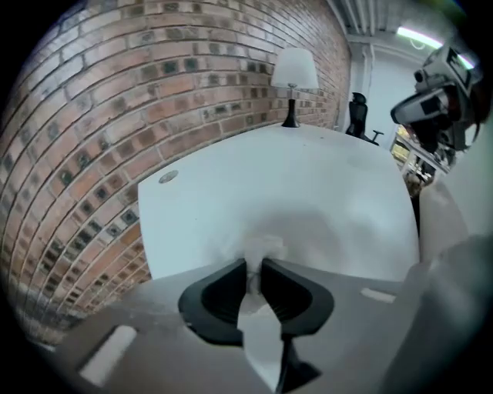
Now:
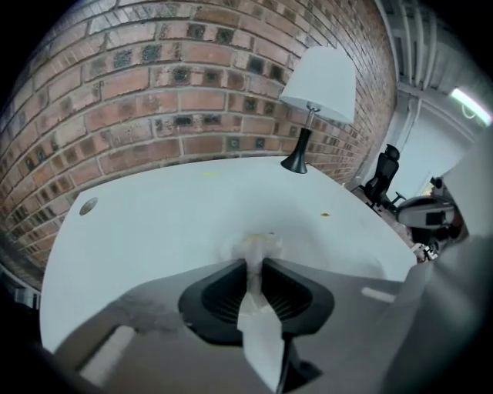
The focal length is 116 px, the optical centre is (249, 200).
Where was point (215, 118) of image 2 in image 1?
[237, 105]
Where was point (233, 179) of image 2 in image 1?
[266, 136]
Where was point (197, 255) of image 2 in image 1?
[283, 155]
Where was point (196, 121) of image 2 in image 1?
[228, 109]
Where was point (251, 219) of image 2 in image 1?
[291, 144]
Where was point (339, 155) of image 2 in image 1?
[314, 113]
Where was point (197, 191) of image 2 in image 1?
[254, 143]
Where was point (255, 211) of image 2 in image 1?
[290, 142]
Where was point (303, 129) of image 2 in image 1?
[290, 100]
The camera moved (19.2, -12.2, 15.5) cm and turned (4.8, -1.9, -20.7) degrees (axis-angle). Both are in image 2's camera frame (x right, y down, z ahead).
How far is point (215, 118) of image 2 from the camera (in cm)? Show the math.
In image 1: (237, 105)
Lens distortion: too large to triangulate
Estimated depth ≈ 27.2 cm
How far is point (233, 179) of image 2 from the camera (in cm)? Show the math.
In image 1: (266, 136)
Lens distortion: too large to triangulate
Estimated depth ≈ 27.0 cm
